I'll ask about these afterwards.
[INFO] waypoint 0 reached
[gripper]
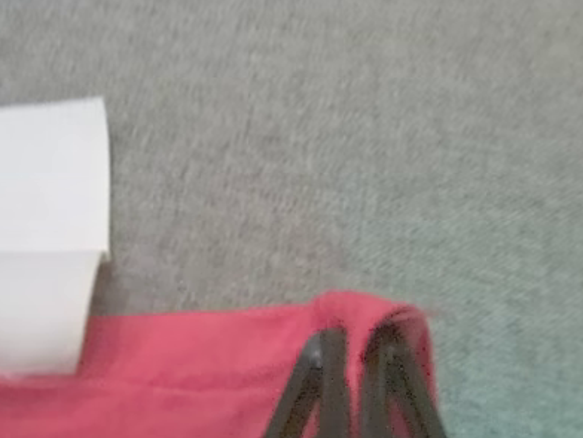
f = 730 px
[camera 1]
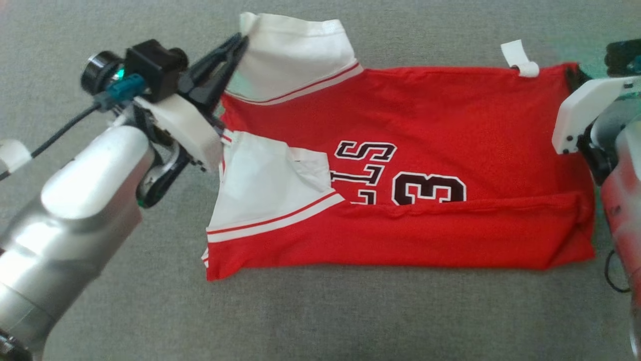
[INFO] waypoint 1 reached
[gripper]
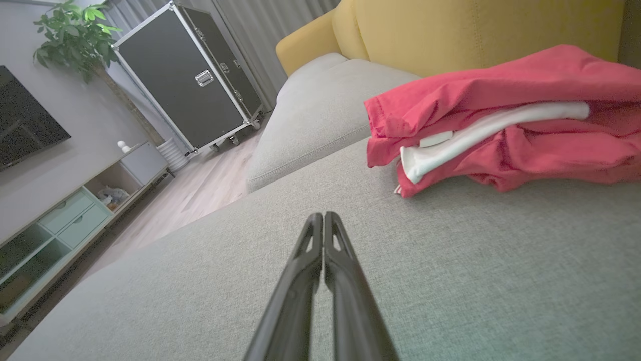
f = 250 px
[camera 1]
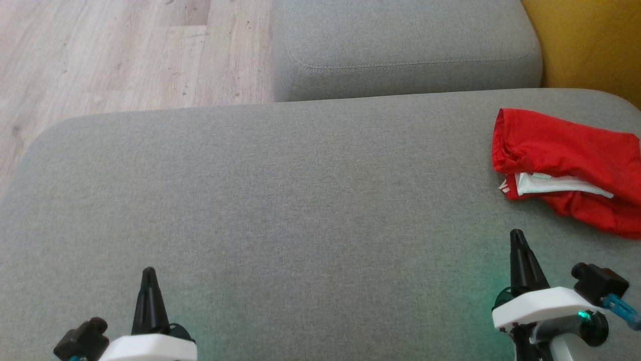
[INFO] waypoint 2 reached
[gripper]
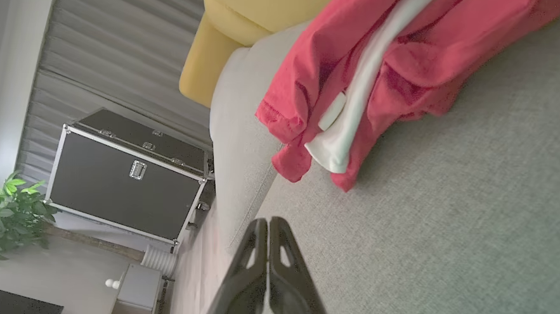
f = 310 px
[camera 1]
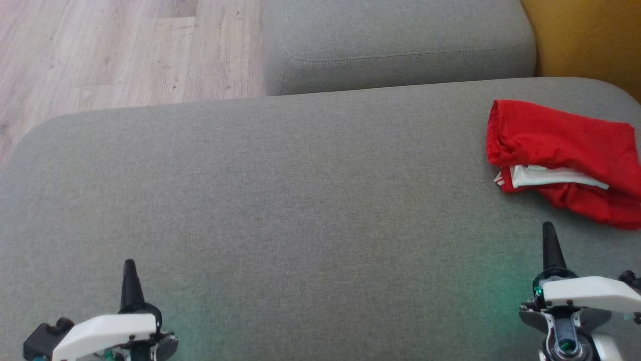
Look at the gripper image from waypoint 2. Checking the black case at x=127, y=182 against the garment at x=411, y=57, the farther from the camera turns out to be the black case.
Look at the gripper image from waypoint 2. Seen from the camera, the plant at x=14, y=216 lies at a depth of 2661 mm.
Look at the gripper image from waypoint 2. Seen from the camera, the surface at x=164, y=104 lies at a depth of 3518 mm.
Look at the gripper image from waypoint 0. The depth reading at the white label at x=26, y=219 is 126 mm.
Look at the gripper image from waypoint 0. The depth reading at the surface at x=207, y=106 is 144 mm.
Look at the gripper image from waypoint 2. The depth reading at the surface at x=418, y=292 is 149 mm.
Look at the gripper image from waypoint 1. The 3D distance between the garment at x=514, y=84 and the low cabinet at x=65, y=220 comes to 2520 mm.
